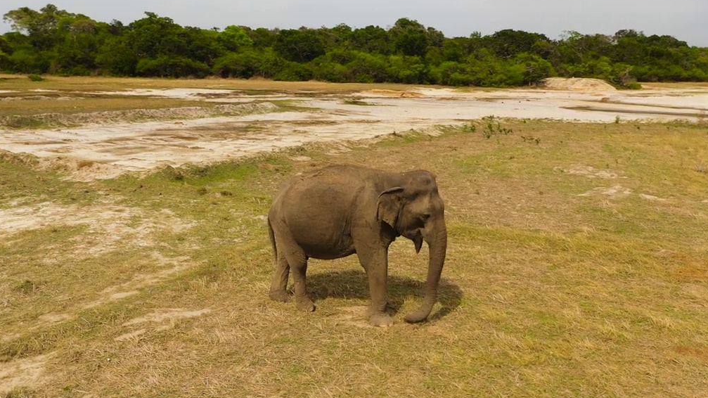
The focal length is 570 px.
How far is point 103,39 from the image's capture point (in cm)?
7190

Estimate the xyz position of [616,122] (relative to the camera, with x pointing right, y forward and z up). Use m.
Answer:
(15.24, 34.01, 4.41)

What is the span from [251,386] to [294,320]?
172cm

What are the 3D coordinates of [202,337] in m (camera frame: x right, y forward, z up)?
(-1.87, 6.93, -1.71)

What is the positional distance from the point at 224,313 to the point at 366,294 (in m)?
2.19

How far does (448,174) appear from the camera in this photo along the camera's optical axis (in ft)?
61.7

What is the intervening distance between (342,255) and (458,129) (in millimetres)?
23978

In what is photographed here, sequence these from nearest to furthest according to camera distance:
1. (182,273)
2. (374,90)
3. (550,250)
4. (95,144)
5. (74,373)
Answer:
(74,373), (182,273), (550,250), (95,144), (374,90)

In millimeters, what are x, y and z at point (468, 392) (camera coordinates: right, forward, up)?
(1178, 5870, -1995)

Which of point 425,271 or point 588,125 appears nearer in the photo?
point 425,271

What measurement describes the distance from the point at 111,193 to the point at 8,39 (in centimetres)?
7401

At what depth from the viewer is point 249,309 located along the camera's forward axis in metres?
7.88

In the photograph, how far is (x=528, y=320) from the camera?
25.4 feet

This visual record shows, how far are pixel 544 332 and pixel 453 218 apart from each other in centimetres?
638

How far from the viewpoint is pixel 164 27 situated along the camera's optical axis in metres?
74.2

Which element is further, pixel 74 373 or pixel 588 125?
pixel 588 125

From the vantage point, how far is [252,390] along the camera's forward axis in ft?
19.2

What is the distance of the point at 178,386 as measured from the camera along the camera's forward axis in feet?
19.2

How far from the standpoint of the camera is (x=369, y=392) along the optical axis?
586 centimetres

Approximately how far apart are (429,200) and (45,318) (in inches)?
209

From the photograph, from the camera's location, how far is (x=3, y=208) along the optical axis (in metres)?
12.8

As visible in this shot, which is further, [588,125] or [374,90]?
[374,90]

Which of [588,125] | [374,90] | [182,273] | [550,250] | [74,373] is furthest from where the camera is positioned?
[374,90]
